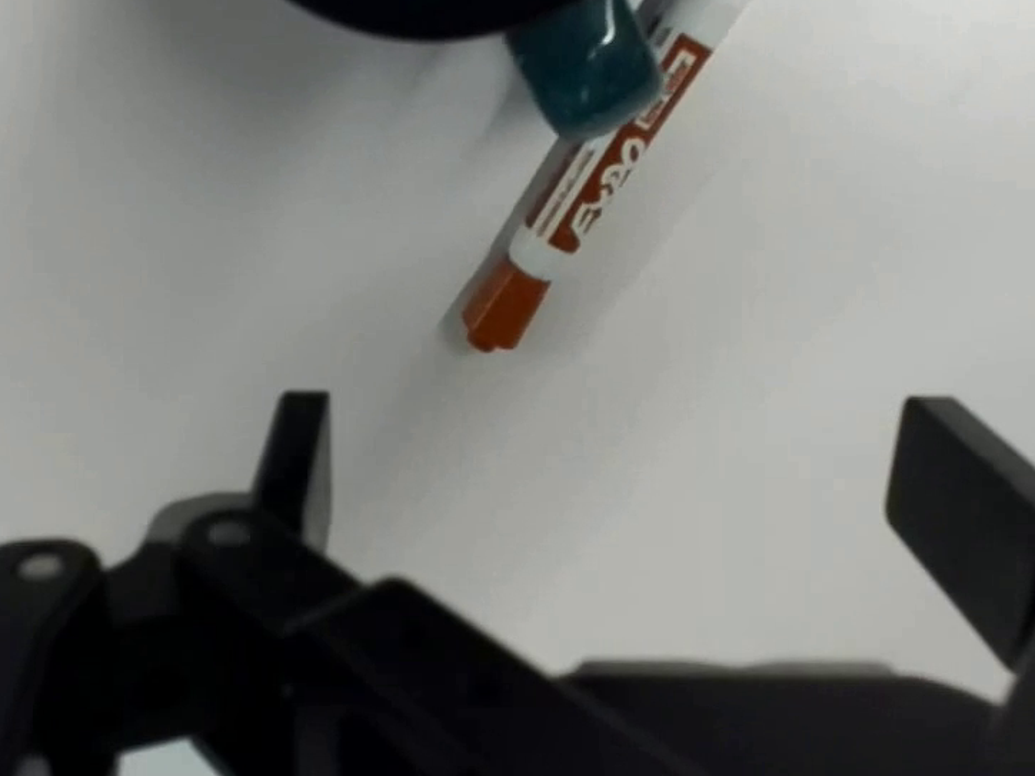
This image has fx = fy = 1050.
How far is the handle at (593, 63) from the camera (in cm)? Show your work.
Real span: about 2.4 cm
Endpoints: (531, 95), (645, 38)
Span in the image = sqrt((645 - 531)^2 + (95 - 38)^2) = 127 px
Depth = focal length * real span / span in the image = 1050 * 2.4 / 127 = 19.8 cm
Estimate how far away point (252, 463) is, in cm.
33.6
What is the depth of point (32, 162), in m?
0.31
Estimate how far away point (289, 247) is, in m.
0.31
